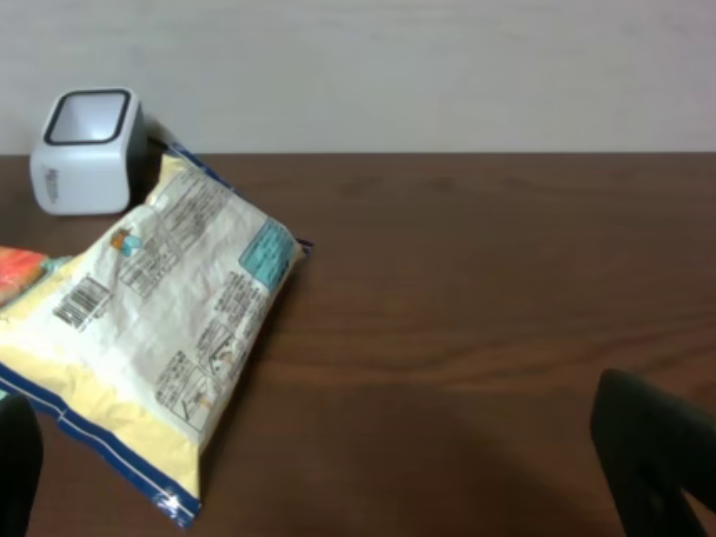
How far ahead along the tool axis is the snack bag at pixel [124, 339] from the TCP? Close to 5.6in.
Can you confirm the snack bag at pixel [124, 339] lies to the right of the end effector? no
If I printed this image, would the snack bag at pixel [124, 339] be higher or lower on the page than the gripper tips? The snack bag at pixel [124, 339] is higher in the image.
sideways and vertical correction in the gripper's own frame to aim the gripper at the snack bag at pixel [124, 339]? It's 3.4in left and 3.2in down.
